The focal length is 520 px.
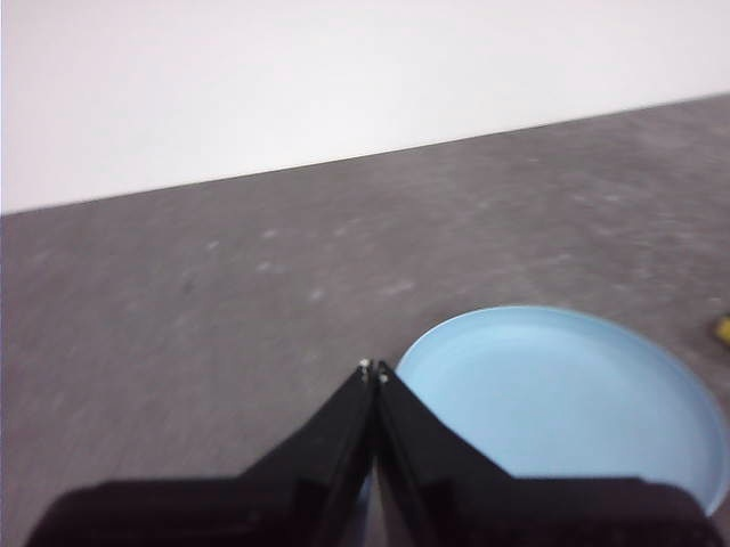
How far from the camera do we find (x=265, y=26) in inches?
26.08

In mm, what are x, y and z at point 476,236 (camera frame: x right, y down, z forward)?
(114, -42, 573)

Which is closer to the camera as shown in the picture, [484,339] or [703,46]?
[484,339]

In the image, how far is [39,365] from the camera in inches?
16.43

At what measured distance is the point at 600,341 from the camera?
393 millimetres

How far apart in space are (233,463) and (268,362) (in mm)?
95

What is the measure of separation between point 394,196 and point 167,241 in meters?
0.28

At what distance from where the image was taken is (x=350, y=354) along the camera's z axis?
1.359 feet

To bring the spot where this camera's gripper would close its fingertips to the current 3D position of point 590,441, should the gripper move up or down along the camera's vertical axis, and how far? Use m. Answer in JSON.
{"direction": "down", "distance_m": 0.079}

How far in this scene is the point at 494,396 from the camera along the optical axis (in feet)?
1.20

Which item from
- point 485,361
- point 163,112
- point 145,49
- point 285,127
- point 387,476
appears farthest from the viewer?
point 285,127

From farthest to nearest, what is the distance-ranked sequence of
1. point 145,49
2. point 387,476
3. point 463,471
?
1. point 145,49
2. point 387,476
3. point 463,471

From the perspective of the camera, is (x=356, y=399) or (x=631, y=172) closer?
(x=356, y=399)

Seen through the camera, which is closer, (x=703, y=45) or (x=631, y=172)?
(x=631, y=172)

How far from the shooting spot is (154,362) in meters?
0.41

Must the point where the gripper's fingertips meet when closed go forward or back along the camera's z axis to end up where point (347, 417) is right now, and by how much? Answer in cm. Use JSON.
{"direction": "back", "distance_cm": 3.4}

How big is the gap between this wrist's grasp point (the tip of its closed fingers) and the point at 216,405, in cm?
27.5

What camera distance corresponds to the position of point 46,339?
447 mm

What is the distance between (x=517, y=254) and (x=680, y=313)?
0.510 ft

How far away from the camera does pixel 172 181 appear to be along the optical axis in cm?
72.0

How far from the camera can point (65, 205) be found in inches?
26.91

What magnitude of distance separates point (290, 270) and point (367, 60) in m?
0.36

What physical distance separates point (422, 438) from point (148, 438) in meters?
0.32

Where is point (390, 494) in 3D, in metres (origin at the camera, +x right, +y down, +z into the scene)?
(0.003, 0.042, 0.100)

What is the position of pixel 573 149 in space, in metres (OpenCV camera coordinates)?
(0.299, -0.187, 0.780)

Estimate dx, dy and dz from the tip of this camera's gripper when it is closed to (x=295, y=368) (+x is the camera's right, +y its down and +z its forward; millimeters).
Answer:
(-60, 47, 271)

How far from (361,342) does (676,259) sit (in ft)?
1.09
